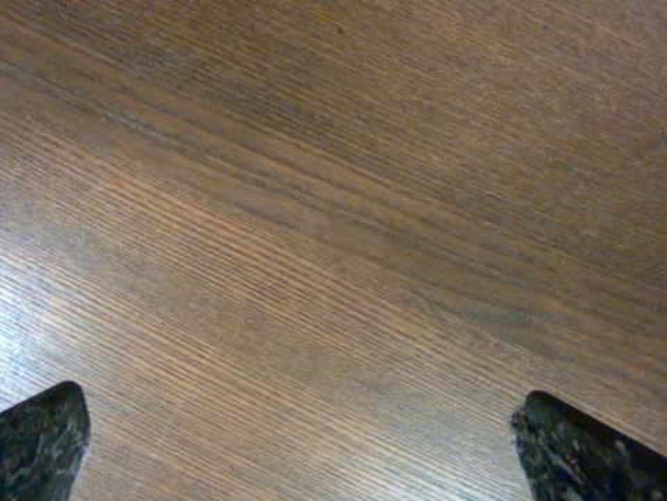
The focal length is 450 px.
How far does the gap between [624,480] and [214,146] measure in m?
0.152

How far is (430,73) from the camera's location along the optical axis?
0.169 m

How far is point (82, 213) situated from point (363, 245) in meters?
0.108

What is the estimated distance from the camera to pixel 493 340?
17.3cm

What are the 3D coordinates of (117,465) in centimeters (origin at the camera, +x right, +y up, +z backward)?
(-8.5, -8.4, -17.1)

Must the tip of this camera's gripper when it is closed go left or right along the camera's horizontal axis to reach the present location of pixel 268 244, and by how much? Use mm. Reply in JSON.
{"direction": "left", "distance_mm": 19}

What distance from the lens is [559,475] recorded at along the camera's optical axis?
85 mm

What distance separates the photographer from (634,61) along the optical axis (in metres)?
0.171

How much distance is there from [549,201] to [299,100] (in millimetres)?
100

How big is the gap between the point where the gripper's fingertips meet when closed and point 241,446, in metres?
0.092

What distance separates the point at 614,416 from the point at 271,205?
15.3 centimetres

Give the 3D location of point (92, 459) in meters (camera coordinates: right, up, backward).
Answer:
(-0.094, -0.082, -0.171)

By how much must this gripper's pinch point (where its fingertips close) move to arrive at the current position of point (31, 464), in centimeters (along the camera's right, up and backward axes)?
(-4.5, -0.2, 2.2)

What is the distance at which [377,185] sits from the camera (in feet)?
0.557

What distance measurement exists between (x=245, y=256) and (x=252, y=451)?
75 mm

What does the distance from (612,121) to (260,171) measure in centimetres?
13.2

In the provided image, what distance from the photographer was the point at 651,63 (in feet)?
0.561

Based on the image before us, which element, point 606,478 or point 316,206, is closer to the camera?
point 606,478

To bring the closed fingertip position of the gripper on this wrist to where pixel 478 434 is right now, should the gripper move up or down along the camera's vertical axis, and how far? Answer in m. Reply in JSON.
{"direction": "down", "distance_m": 0.036}

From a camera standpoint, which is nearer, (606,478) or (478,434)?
(606,478)

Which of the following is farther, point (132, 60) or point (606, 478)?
point (132, 60)

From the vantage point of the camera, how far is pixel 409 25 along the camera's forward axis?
0.168 meters

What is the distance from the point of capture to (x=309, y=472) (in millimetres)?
173

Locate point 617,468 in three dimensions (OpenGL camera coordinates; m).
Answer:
(0.043, -0.033, -0.070)

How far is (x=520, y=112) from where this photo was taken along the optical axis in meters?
0.170
